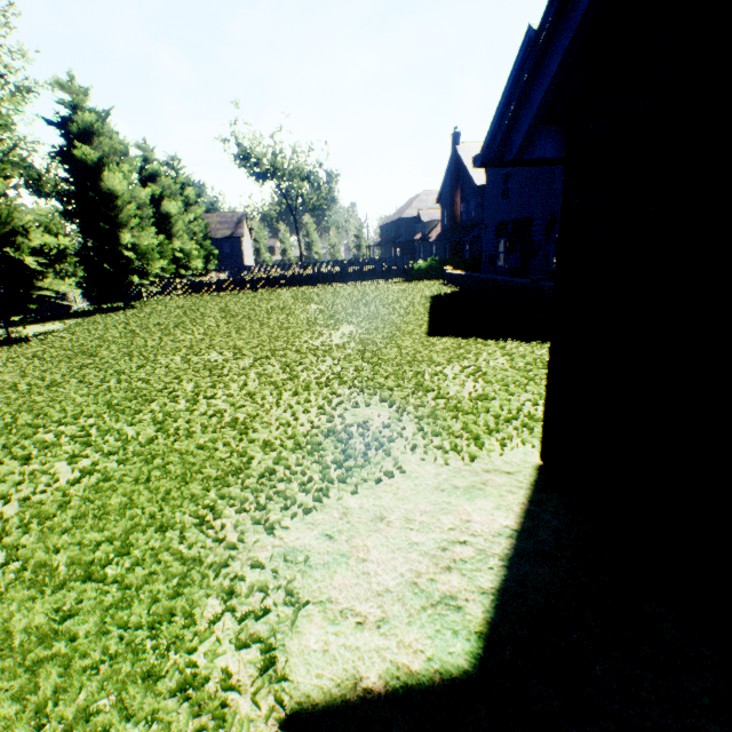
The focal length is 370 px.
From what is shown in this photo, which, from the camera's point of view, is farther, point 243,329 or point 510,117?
point 243,329

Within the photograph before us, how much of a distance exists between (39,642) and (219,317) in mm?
14898

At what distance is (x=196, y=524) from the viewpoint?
11.5 feet

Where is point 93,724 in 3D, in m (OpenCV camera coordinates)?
(-1.48, 1.94, 1.98)

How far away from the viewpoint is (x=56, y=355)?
428 inches

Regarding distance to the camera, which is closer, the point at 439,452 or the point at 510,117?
the point at 510,117

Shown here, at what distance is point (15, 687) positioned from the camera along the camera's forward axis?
2256 mm

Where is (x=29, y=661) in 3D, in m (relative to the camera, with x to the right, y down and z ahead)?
(-2.16, 1.89, 2.35)

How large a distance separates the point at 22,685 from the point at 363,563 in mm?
2219

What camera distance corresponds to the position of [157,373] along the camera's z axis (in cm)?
843

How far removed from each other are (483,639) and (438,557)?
691 millimetres

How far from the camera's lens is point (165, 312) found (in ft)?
61.5

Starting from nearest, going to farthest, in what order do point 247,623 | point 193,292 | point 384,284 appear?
1. point 247,623
2. point 384,284
3. point 193,292

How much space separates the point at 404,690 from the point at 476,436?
9.95 feet

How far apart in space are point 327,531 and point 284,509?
0.55 m

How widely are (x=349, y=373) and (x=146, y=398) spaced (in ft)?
12.7

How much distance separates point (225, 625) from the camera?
256 centimetres

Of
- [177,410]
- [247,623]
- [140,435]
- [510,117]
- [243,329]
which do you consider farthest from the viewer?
[243,329]

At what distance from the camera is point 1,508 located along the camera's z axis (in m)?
4.00

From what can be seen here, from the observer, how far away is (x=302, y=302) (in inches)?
763

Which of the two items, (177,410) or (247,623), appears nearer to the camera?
(247,623)

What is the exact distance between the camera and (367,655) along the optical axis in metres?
2.31

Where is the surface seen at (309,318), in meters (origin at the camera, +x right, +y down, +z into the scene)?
(-2.19, -1.83, 14.15)
